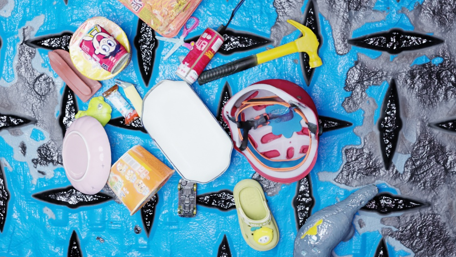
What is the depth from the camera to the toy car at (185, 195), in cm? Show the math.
Edge pixels: (187, 180), (186, 217)
Physical size across the line of sight ≈ 9.4 cm
Apparent size = √((187 − 186)² + (217 − 180)²) = 37 px
Focal length ≈ 410 px
Depth = focal length × physical size / apparent size = 410 × 9.4 / 37 = 104.2 cm
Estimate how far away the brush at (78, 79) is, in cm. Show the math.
Edge pixels: (49, 51), (93, 94)
Physical size across the line of sight ≈ 15.1 cm
Apparent size = √((93 − 49)² + (94 − 51)²) = 62 px
Depth = focal length × physical size / apparent size = 410 × 15.1 / 62 = 99.9 cm
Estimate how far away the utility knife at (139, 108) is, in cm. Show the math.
Edge pixels: (119, 80), (155, 139)
Physical size across the line of sight ≈ 17.1 cm
Apparent size = √((155 − 119)² + (139 − 80)²) = 69 px
Depth = focal length × physical size / apparent size = 410 × 17.1 / 69 = 101.6 cm
